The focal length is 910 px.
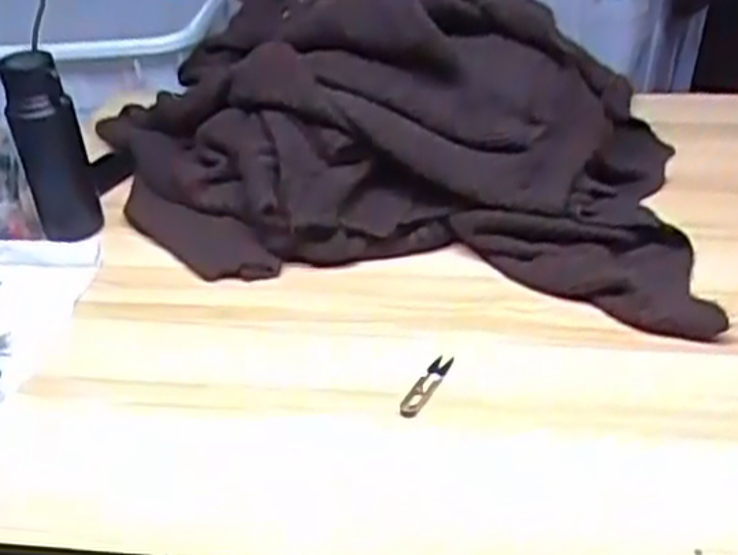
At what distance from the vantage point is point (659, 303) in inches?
40.49

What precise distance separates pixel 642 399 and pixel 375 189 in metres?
0.419

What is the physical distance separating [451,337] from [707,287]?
31.3cm

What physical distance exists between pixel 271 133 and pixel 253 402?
0.358m

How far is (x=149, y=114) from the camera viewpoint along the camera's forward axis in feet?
4.592

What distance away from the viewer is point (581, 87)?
4.132ft

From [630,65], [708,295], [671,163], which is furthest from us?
[630,65]

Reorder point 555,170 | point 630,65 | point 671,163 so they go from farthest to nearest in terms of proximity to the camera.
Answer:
point 630,65 → point 671,163 → point 555,170

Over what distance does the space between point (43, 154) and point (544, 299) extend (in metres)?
0.629

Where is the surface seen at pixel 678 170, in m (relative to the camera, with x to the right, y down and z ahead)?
(0.445, -0.154, 1.305)

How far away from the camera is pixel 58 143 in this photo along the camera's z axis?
1.132 m

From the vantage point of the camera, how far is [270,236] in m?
1.122

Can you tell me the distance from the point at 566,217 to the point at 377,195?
0.233m

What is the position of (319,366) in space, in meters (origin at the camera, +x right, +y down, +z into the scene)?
(-0.053, 0.095, 0.978)

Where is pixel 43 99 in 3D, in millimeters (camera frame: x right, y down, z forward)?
(-374, -204, 1067)

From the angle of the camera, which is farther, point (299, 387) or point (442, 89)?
point (442, 89)

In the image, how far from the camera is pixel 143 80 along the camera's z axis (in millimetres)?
1609

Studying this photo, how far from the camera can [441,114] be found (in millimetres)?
1154

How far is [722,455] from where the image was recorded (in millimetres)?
832

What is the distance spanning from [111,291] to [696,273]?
709 millimetres

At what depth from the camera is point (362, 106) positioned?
3.695 feet

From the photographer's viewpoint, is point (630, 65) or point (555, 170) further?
point (630, 65)

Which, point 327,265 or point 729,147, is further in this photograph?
point 729,147
